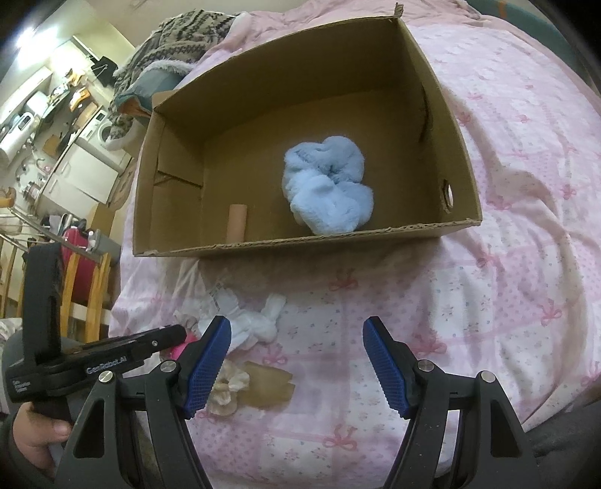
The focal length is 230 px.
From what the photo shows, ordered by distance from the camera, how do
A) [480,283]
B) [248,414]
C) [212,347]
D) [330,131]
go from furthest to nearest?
[330,131]
[248,414]
[480,283]
[212,347]

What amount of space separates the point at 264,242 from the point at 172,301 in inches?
7.63

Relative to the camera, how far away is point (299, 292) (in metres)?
0.204

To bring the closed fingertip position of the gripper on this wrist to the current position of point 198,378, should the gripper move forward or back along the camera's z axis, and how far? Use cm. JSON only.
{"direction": "back", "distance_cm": 5.6}

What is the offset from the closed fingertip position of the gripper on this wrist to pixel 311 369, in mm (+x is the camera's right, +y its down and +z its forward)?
(9, 52, 44)

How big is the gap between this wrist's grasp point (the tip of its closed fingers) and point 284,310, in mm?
77

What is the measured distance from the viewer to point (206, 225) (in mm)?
279

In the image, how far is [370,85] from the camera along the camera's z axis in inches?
7.56

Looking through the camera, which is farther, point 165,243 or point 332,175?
point 165,243

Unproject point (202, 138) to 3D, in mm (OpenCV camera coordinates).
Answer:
(-139, -175, 279)

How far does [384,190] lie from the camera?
19.8 cm

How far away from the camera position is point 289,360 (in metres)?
0.185

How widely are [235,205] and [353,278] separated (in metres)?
0.154

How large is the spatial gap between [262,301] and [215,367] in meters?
0.126

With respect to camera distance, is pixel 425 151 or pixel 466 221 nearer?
pixel 466 221

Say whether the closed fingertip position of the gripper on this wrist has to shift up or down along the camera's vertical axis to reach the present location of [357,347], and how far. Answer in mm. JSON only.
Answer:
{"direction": "down", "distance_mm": 31}

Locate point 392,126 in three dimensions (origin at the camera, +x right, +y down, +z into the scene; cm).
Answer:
(9.6, -13.7, 19.4)

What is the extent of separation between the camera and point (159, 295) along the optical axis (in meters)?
0.273

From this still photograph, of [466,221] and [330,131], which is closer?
[466,221]

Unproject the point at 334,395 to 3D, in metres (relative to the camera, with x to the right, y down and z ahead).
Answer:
(0.028, 0.104, 0.156)

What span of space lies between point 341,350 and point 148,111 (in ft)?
2.137

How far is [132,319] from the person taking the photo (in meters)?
0.272

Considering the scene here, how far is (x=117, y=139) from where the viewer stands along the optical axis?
0.609 meters

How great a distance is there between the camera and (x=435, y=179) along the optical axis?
158 millimetres

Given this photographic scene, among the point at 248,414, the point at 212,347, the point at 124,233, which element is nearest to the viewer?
the point at 212,347

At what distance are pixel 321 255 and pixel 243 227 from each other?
98 mm

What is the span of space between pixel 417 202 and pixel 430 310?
0.096 m
